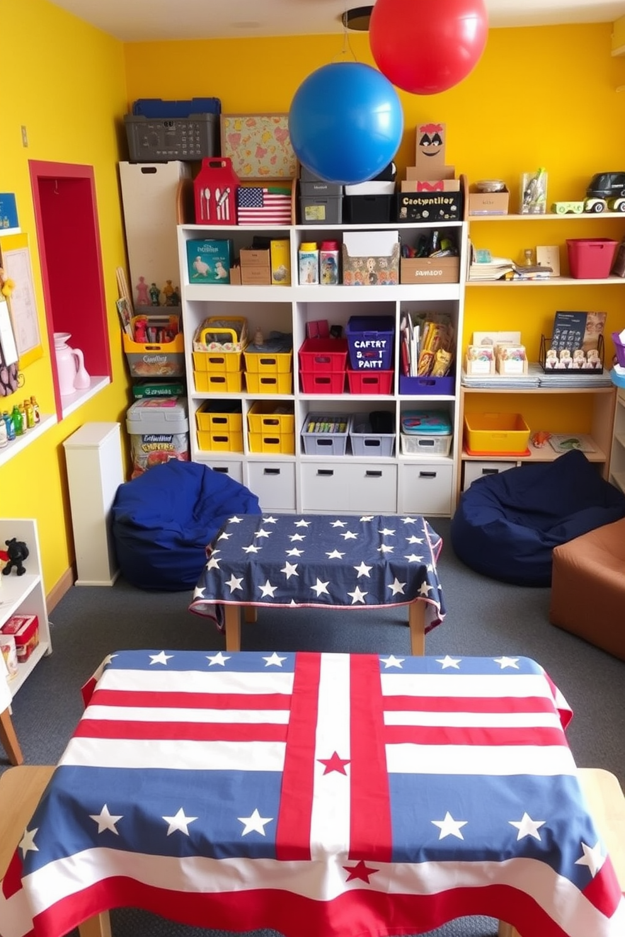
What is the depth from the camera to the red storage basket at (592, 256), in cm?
434.4
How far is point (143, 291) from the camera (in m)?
4.727
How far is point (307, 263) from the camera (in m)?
4.398
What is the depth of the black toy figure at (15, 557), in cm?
315.4
